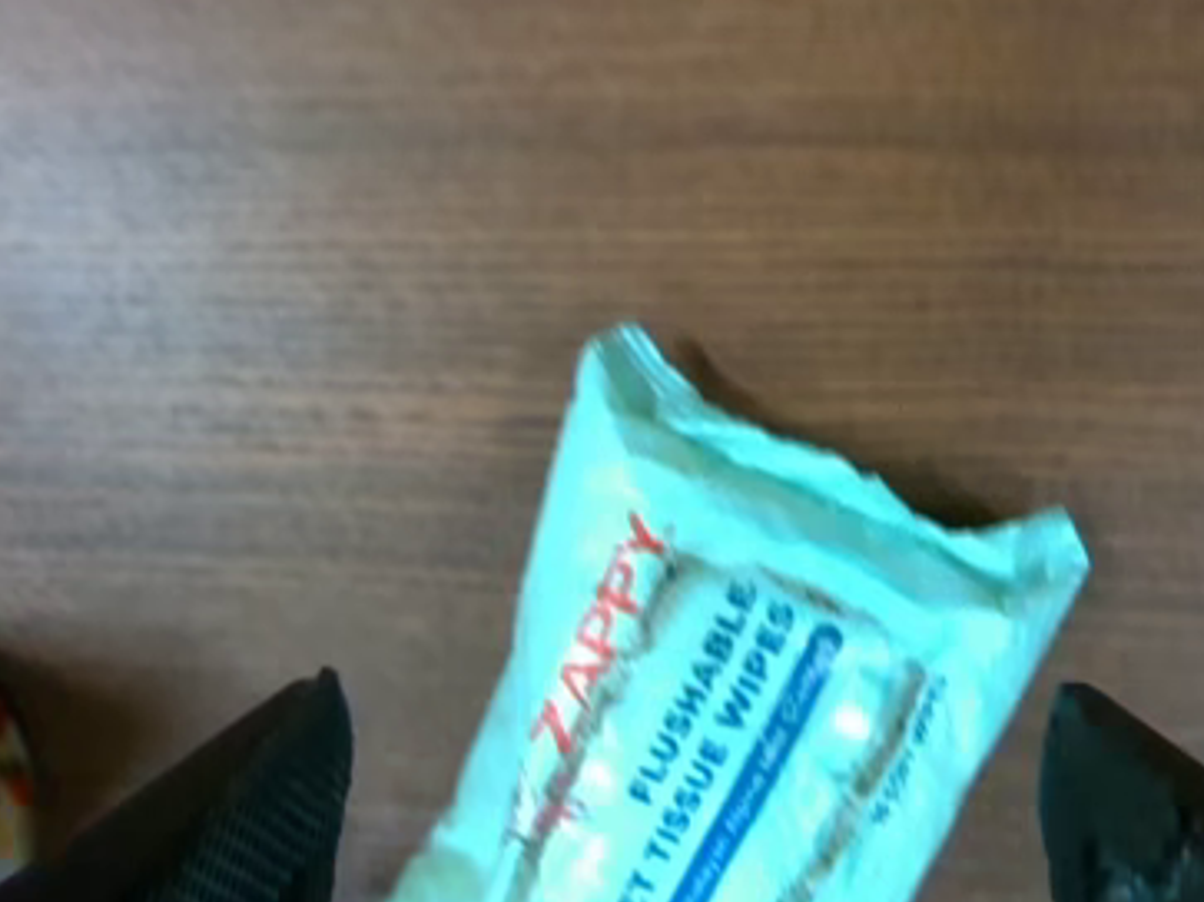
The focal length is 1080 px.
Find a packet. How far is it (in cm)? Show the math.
Position in the image: (781, 641)
Edge pixels: (516, 639), (955, 810)
Span in the image = sqrt((955 - 516)^2 + (810 - 639)^2) = 471 px
Real span ≈ 6.5 cm
Distance = focal length * real span / span in the image = 1080 * 6.5 / 471 = 14.9 cm
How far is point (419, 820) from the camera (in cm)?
17.5
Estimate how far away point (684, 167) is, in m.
0.179
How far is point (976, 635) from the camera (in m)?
0.148
